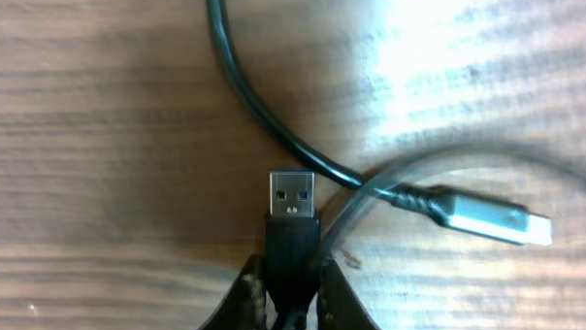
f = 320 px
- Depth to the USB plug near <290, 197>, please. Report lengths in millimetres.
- 85 mm
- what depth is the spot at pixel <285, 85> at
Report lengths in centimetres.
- 8.5 cm
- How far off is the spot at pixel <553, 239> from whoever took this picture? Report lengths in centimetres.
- 9.1 cm
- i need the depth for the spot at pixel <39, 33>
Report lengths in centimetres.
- 8.4 cm
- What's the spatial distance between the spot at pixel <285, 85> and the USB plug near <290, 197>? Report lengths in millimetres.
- 30 mm
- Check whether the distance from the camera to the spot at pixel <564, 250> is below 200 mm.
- yes
